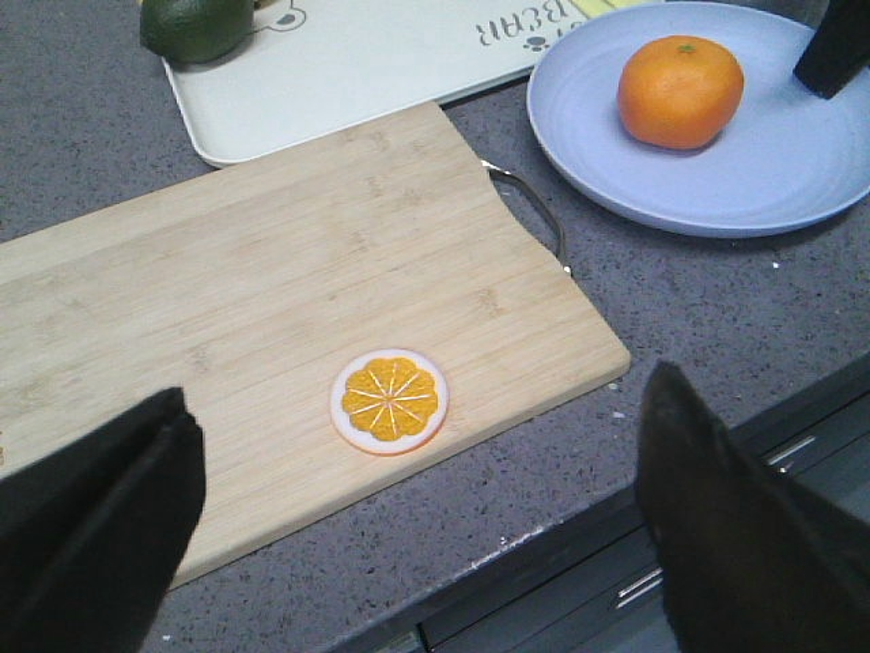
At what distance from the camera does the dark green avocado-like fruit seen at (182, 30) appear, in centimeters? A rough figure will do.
About 49 cm
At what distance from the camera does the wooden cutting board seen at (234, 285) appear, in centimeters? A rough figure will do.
About 38 cm
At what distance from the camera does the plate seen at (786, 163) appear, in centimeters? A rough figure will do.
About 43 cm
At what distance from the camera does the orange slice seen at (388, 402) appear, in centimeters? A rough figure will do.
About 33 cm
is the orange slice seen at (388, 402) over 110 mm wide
No
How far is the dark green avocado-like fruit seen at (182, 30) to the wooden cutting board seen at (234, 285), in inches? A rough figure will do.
About 9 in
